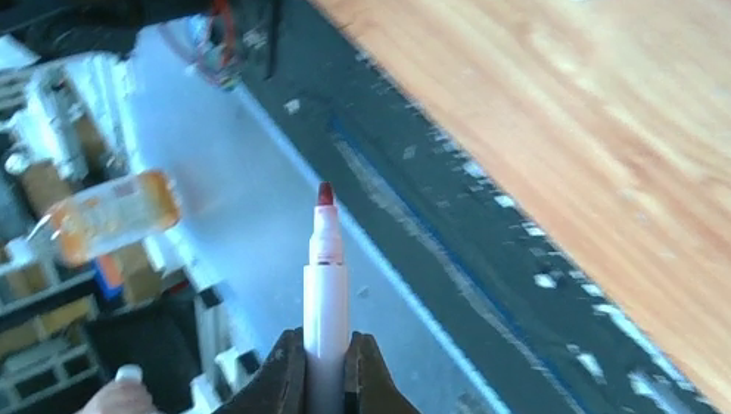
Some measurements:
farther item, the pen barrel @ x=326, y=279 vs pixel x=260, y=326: Pixel x=260, y=326.
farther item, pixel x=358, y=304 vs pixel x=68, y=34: Pixel x=358, y=304.
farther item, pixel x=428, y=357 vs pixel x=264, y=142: Pixel x=264, y=142.
